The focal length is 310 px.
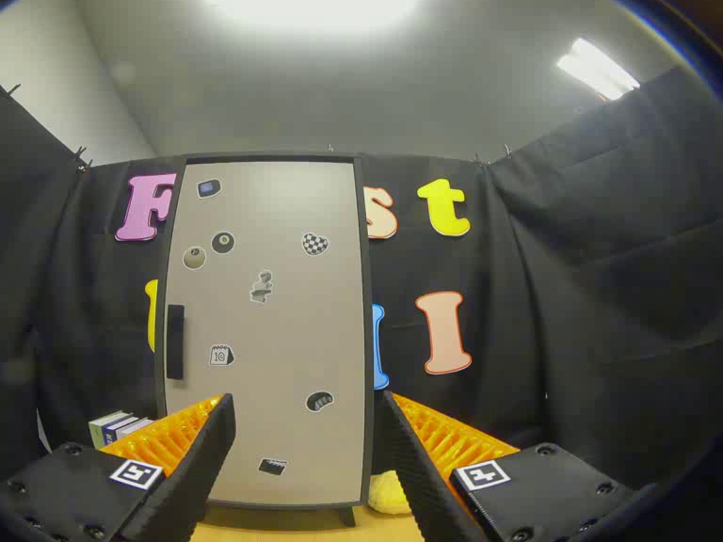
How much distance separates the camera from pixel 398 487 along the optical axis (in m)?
0.537

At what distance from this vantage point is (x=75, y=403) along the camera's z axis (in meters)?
0.564

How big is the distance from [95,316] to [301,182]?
83.0 cm

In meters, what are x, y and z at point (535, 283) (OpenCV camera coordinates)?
(0.617, 0.047, 0.969)

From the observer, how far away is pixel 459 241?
3.510 feet

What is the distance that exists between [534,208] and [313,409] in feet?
3.516

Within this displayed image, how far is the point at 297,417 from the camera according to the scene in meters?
0.455

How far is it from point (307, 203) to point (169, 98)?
216.3 cm

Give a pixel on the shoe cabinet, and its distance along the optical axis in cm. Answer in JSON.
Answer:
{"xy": [268, 331], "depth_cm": 47.9}

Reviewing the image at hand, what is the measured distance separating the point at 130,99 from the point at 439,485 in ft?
9.135

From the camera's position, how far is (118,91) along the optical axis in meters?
1.374

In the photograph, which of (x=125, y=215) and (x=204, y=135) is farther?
(x=204, y=135)

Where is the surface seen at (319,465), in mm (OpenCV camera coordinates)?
(-60, 392, 438)

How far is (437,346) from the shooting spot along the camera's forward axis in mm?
927

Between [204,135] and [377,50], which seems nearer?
[377,50]

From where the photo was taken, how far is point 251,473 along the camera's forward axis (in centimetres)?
41.5

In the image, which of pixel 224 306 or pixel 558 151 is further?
pixel 558 151

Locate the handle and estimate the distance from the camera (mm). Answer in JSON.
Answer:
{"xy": [174, 341], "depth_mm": 434}

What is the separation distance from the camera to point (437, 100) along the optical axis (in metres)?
1.854
